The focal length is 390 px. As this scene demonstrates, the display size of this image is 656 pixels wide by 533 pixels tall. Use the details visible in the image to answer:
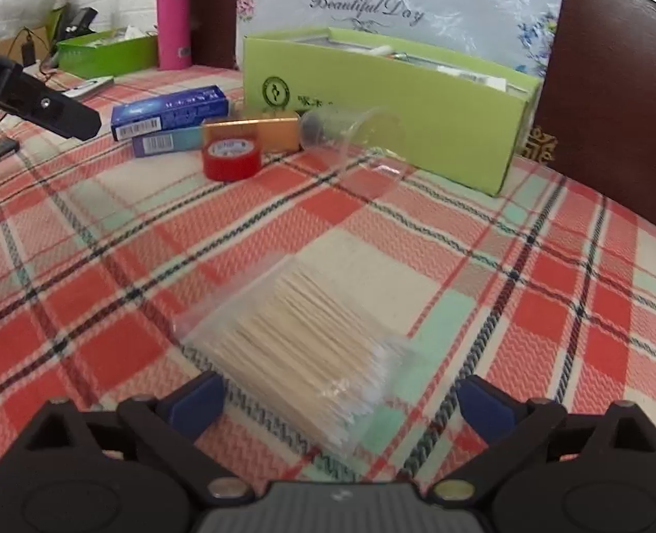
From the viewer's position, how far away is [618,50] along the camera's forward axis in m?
0.267

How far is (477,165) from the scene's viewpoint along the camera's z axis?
0.942 ft

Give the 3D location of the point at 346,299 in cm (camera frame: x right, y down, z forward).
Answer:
(1.0, 1.7, 19.8)

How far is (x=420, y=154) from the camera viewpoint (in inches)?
12.25

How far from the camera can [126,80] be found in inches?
20.84

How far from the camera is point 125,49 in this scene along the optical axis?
1.845 ft

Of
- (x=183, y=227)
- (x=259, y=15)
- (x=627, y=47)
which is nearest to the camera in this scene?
(x=183, y=227)

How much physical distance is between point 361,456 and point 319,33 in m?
0.475

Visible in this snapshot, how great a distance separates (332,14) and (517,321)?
0.467m

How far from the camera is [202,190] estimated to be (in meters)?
0.267

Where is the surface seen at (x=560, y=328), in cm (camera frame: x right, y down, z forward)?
(13.4, 3.5, 19.1)

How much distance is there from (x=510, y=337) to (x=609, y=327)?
0.269ft

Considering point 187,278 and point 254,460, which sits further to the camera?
point 187,278

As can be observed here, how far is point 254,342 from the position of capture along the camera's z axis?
167mm

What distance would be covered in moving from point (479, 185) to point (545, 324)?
14.2cm

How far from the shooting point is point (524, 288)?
216 mm

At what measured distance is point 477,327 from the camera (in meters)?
0.189

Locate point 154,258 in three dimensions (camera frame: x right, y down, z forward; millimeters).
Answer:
(-100, -5, 207)

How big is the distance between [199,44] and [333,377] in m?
0.714

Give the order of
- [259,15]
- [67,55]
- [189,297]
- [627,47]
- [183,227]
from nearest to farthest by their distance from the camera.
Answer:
[189,297] < [183,227] < [627,47] < [259,15] < [67,55]

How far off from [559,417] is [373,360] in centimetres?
9.8

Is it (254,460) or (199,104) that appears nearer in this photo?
(254,460)

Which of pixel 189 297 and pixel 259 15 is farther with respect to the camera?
pixel 259 15
